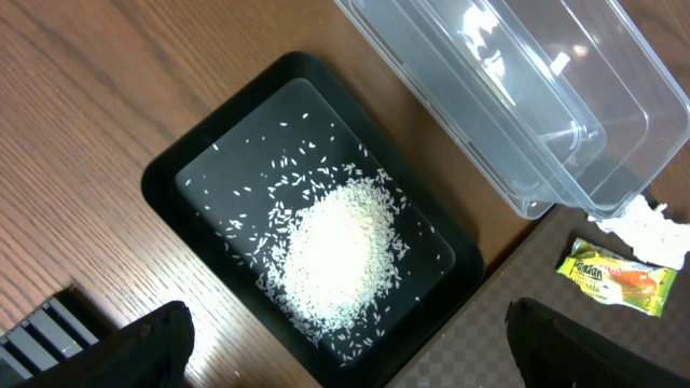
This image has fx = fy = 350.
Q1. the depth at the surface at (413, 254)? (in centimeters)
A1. About 35.3 cm from the camera.

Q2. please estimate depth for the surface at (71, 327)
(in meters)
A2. 0.300 m from the camera.

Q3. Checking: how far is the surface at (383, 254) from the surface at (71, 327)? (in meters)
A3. Straight line: 0.284 m.

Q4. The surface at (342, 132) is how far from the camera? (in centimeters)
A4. About 34.4 cm from the camera.

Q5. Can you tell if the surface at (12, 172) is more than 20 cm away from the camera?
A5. yes

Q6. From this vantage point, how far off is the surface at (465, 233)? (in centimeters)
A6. Depth: 34.6 cm.

